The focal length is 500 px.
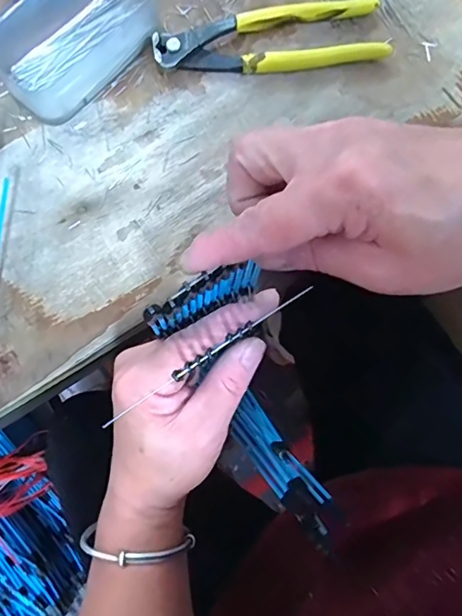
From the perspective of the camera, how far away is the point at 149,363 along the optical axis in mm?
236

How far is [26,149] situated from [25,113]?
2.8cm

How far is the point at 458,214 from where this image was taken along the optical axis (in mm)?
160

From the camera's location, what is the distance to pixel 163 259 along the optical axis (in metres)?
0.33

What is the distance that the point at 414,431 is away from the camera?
0.44 meters

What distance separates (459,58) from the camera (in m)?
0.36

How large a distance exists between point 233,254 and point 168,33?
0.816ft

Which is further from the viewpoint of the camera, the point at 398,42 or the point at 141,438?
the point at 398,42

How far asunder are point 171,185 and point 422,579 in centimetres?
26.3

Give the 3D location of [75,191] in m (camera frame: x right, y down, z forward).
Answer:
(-0.106, -0.079, 0.334)

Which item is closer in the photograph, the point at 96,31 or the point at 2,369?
the point at 2,369

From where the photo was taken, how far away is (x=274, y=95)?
13.87 inches

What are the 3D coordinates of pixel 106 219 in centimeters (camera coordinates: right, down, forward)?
(-8.4, -5.9, 33.0)

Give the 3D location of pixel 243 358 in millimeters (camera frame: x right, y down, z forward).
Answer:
(6, 25, 247)

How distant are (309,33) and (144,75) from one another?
4.90 inches

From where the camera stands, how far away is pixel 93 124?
34.5cm

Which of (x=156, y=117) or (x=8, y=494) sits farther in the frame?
(x=8, y=494)

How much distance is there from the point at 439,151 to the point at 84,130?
0.849ft

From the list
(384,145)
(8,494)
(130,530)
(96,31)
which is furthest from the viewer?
(8,494)

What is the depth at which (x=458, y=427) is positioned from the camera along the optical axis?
431 mm

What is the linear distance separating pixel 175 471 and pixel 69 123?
248 mm

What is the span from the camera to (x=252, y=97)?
35.0 centimetres

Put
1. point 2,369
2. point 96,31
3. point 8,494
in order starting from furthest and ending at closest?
point 8,494
point 96,31
point 2,369
